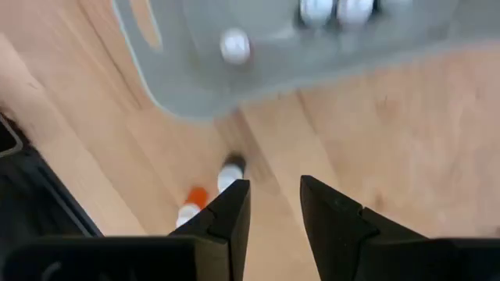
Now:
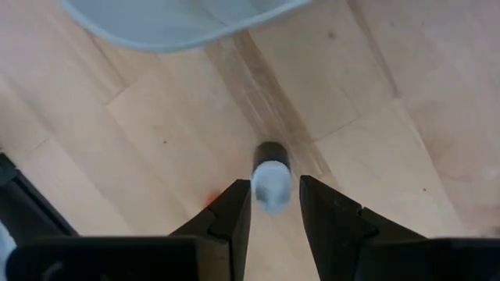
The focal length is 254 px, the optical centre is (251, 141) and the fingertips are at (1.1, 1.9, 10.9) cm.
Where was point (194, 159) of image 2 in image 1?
[182, 163]
